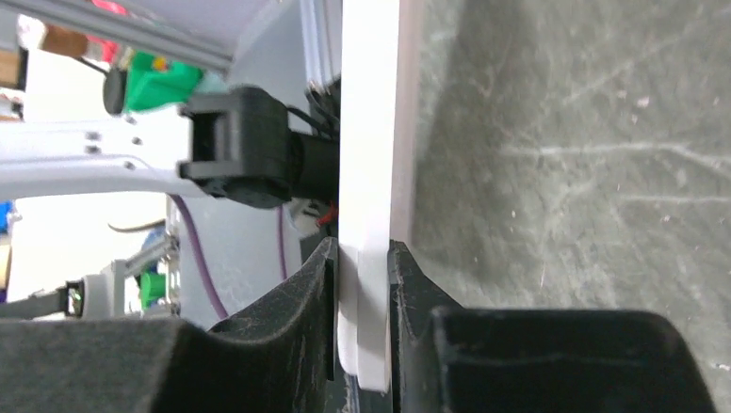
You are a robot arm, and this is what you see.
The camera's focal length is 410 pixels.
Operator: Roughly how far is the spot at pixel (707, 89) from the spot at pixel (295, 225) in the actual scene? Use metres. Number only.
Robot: 0.374
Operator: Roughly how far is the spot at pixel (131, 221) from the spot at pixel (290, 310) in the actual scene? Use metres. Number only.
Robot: 1.080
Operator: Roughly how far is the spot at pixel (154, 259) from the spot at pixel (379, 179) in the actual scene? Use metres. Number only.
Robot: 0.797
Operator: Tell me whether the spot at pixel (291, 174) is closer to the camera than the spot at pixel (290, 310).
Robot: no
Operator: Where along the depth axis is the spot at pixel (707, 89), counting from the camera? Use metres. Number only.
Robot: 0.203
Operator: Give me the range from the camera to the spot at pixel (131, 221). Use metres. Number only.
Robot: 1.013
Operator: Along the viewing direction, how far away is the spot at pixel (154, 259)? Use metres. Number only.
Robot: 0.805
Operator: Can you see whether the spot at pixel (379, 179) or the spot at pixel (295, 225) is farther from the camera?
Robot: spot at pixel (295, 225)
